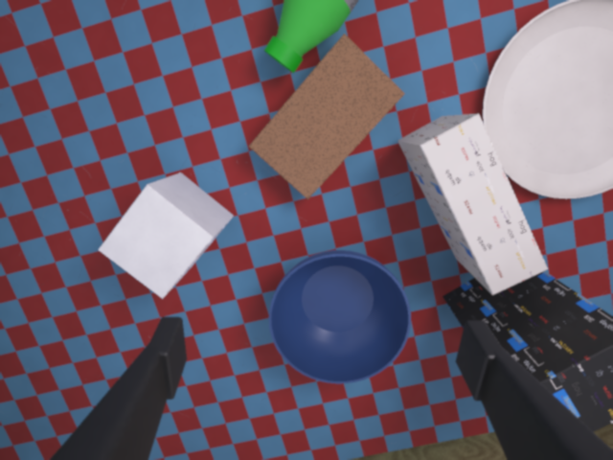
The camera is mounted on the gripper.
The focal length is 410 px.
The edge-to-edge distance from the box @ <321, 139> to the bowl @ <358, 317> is 48 millimeters.
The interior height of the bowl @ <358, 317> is 47 millimeters.
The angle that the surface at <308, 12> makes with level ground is 23 deg.
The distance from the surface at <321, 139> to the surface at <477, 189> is 131 millimeters.
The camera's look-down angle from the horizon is 75 deg.
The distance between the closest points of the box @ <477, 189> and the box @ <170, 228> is 170 millimeters.
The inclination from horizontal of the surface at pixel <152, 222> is 0 deg.
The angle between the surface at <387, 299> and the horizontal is 49 deg.
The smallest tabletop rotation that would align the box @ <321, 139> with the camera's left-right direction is 48 deg.
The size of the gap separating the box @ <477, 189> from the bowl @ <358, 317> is 58 millimeters.
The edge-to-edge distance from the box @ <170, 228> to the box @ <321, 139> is 65 millimeters.
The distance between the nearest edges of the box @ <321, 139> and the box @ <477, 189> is 27 millimeters.
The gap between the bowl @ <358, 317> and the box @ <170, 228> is 69 millimeters.
